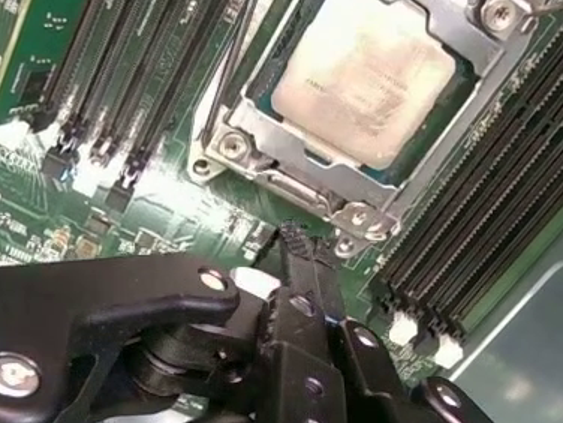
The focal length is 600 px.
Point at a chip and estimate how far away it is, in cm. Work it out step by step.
Position in the image: (366, 77)
Endpoints: (316, 152), (411, 3)
Apparent span = sqrt((411 - 316)**2 + (152 - 3)**2) = 177 px
Real span ~ 4.8 cm
Distance = focal length * real span / apparent span = 600 * 4.8 / 177 = 16.3 cm
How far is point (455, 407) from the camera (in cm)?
11.7
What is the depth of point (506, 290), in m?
0.214
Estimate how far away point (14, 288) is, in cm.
8.2
